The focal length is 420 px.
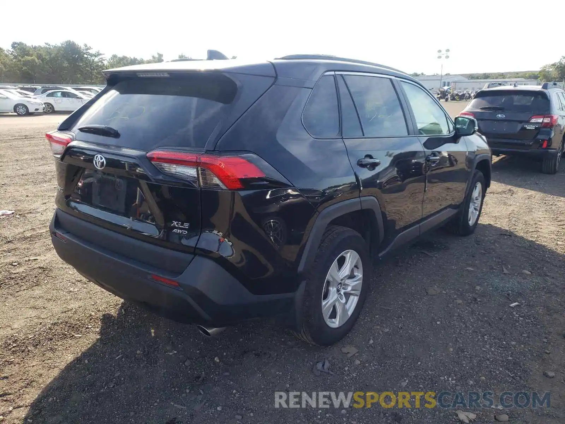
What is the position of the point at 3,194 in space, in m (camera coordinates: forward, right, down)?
(6.16, -4.11, -0.25)

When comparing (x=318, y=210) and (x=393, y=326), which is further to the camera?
(x=393, y=326)

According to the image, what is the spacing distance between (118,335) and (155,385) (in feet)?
2.03

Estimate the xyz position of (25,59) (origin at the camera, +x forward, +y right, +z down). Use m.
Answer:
(52.31, -32.15, -19.09)

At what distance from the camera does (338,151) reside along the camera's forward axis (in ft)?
8.84

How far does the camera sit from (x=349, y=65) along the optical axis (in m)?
3.04

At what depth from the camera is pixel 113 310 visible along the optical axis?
10.9 feet

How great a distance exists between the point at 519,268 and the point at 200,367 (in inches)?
127

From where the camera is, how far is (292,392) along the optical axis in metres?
2.55

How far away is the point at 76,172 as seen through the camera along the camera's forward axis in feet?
8.56

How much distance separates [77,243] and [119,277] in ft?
1.52

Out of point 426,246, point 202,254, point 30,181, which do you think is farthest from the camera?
point 30,181

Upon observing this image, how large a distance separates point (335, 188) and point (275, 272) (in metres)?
0.66

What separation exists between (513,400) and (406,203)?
1570 mm

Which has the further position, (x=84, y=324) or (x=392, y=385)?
(x=84, y=324)

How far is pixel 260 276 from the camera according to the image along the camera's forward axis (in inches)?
89.7

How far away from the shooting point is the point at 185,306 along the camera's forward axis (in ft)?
7.12

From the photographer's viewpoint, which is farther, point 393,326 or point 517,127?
point 517,127

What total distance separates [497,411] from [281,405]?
4.06 ft

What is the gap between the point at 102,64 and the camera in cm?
6084

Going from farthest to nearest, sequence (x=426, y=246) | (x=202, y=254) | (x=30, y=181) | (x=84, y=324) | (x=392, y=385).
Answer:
1. (x=30, y=181)
2. (x=426, y=246)
3. (x=84, y=324)
4. (x=392, y=385)
5. (x=202, y=254)

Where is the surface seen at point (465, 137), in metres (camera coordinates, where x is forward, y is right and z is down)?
(4.54, 1.98, -0.81)

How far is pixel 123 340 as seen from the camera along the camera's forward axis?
9.67ft
